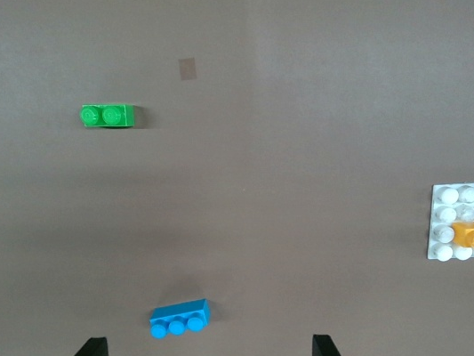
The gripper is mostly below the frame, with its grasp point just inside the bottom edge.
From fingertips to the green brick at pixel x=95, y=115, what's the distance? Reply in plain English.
Straight-line range from the fingertips to the green brick at pixel x=95, y=115: 421 millimetres.
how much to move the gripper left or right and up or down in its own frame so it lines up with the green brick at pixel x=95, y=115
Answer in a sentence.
The sideways and vertical offset from the gripper's axis to the green brick at pixel x=95, y=115 is 186 millimetres left and 170 millimetres up.
